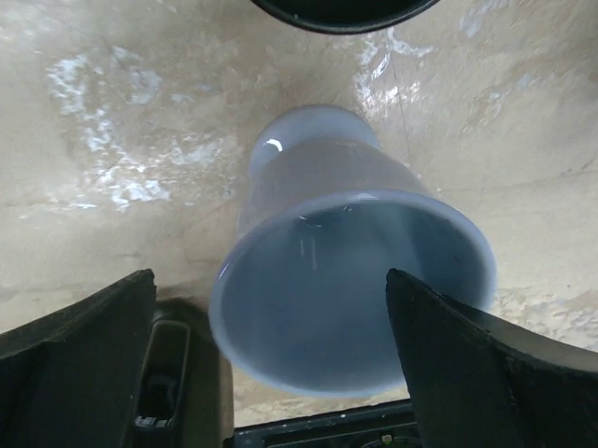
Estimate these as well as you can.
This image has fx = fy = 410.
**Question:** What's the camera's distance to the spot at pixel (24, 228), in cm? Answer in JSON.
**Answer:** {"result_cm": 20}

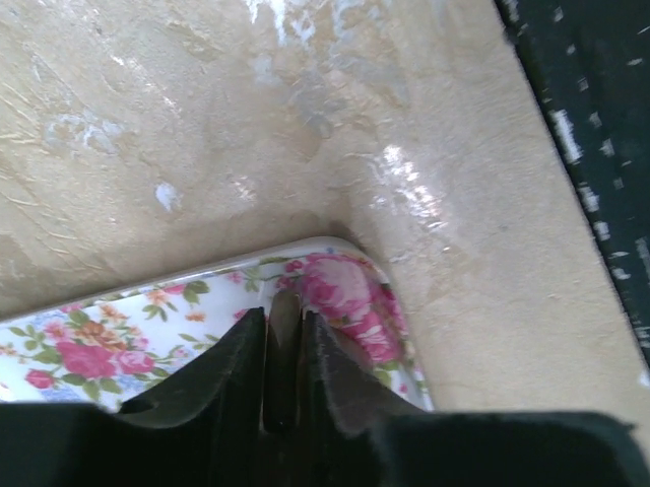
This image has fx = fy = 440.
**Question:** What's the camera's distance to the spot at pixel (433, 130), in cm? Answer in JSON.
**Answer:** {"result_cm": 13}

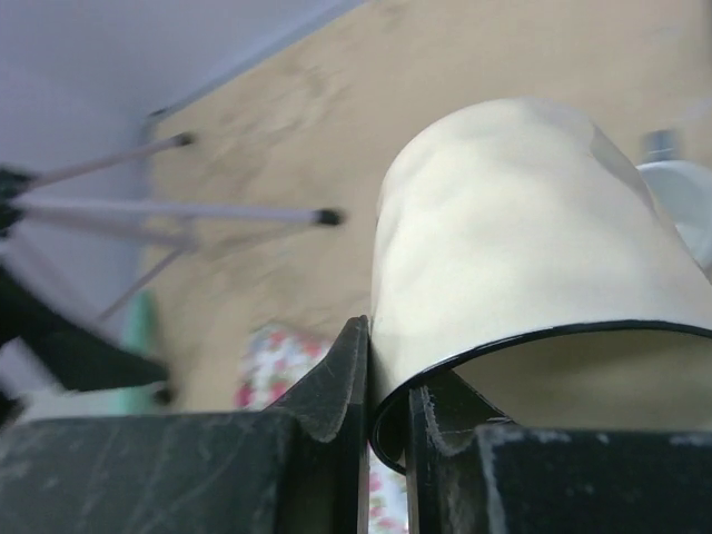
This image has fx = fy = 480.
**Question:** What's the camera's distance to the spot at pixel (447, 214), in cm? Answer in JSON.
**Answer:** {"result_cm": 11}

